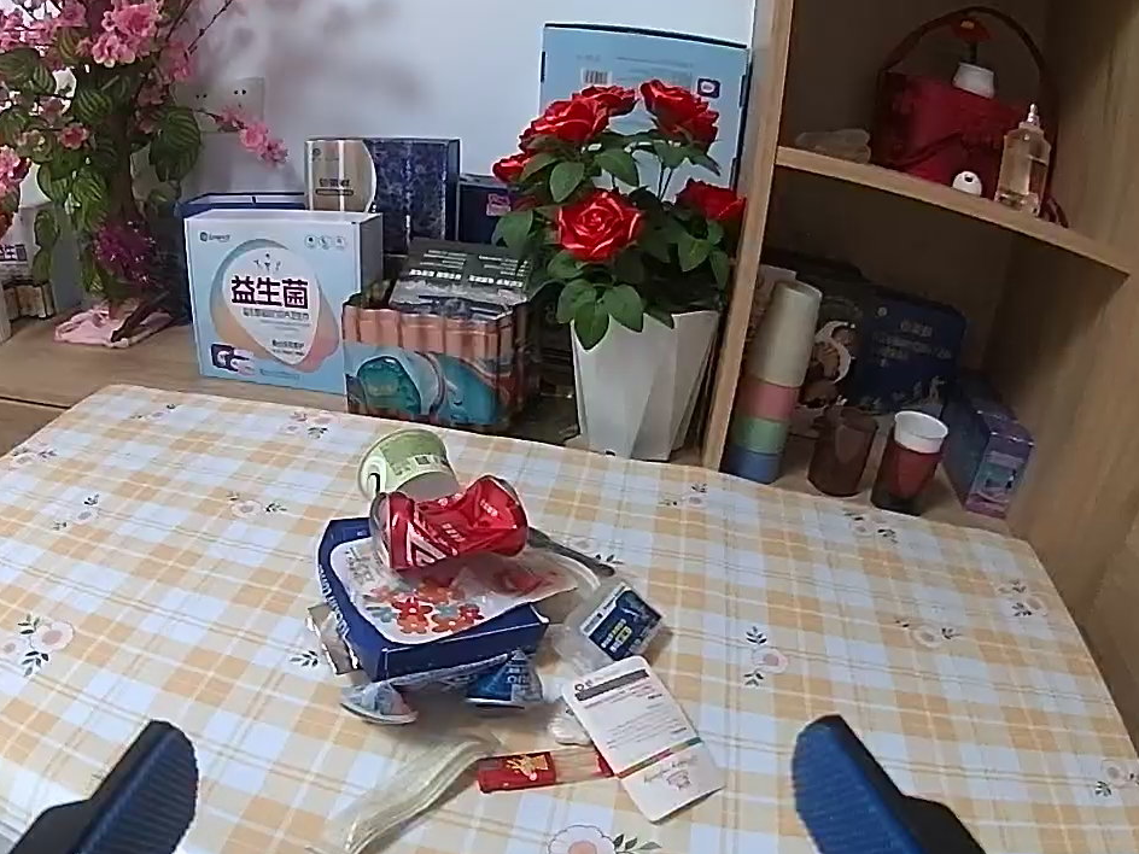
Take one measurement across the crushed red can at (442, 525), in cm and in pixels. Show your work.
True size ~ 9.9 cm
Edges: (381, 536), (525, 511)
Apparent size = sqrt((525 - 381)**2 + (536 - 511)**2) = 146 px
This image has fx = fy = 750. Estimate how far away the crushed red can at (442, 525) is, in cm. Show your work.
Depth = focal length * true size / apparent size = 750 * 9.9 / 146 = 50.9 cm
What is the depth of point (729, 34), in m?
0.828
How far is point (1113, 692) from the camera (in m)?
0.611
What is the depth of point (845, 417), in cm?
78.9
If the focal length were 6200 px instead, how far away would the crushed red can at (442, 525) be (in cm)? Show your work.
Depth = focal length * true size / apparent size = 6200 * 9.9 / 146 = 420.4 cm
